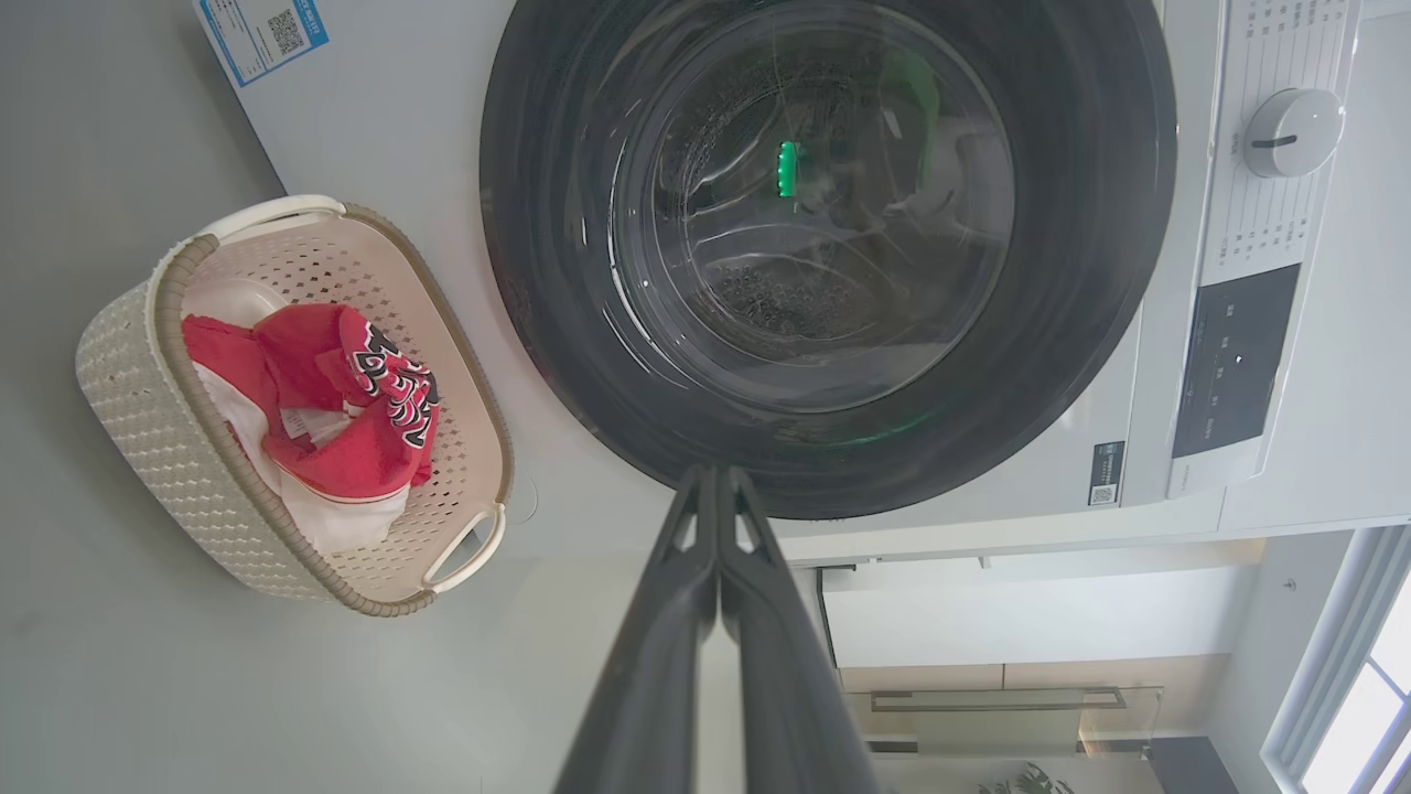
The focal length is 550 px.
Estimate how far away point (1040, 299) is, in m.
0.37
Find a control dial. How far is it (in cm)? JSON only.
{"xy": [1289, 132], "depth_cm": 28.9}
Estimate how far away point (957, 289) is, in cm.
39.9
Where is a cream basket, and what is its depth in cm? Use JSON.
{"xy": [142, 386], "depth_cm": 28.5}
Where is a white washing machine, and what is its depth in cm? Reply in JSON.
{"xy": [396, 165], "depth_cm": 42.4}
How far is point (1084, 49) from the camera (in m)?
0.30
